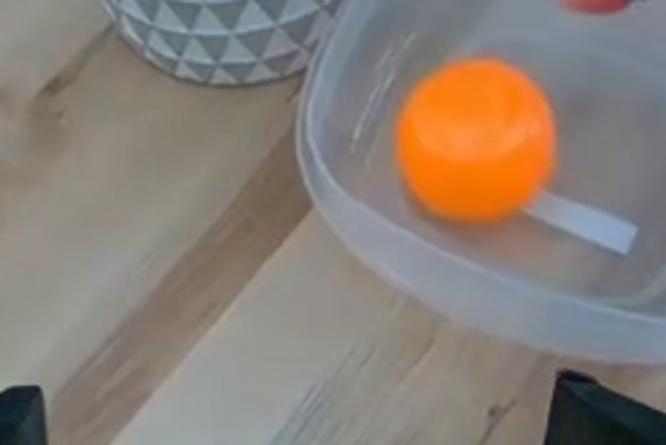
If this photo were rotated 180 degrees, which side of the tupperware would the orange ball be on: left or right? Answer: right
Suppose a calibration error shifted a marker from the tupperware to the orange ball. In which direction is the shift, left or right? Answer: left
